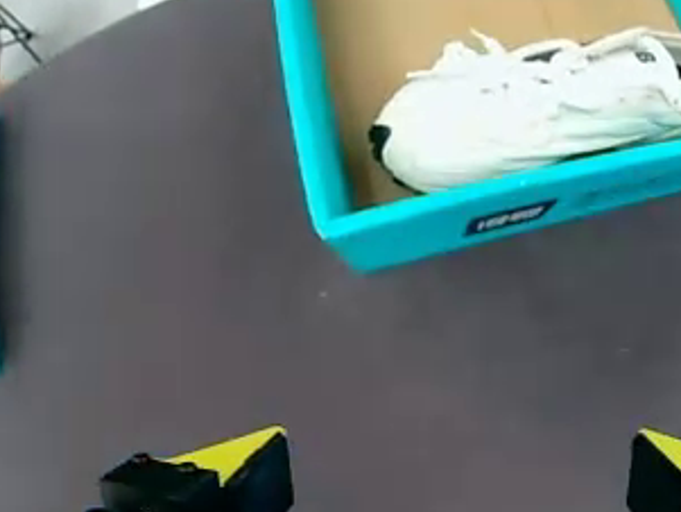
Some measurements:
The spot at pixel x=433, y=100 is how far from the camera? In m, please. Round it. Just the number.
0.30
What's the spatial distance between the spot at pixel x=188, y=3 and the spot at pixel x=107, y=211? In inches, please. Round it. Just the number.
9
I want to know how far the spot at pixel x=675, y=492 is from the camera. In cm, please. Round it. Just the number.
7
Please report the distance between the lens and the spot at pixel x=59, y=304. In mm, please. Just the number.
404
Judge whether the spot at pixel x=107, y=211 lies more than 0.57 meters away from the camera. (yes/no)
No
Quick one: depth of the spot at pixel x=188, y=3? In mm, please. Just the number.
434
